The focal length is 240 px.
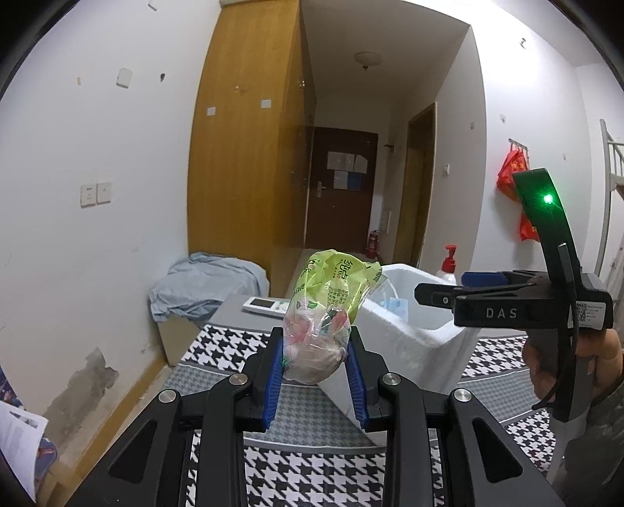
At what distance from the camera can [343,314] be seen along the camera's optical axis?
0.114 m

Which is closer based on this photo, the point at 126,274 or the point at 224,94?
the point at 126,274

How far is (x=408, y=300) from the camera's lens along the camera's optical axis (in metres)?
0.356

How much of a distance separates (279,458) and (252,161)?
1413 mm

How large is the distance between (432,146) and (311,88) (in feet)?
5.558

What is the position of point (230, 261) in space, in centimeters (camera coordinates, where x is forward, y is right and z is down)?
(141.5, -51.0, -6.5)

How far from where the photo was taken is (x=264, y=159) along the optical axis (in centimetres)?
127.6

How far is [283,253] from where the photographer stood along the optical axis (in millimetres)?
1960

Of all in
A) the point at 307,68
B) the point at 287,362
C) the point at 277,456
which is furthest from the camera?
the point at 307,68

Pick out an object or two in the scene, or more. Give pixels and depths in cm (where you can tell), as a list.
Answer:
- remote [265, 306]: 51.5 cm
- wardrobe [241, 155]: 127.0 cm
- foam box [413, 327]

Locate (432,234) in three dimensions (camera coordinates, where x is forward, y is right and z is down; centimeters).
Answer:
(190.2, 103.8, -32.1)

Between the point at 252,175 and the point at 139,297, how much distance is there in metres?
0.933

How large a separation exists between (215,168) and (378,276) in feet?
4.827

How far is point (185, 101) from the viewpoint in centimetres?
103.0

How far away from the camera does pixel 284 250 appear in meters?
2.001

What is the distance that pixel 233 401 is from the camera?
0.069 meters

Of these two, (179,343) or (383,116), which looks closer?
(179,343)

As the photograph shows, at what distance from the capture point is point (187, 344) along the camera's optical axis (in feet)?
3.574
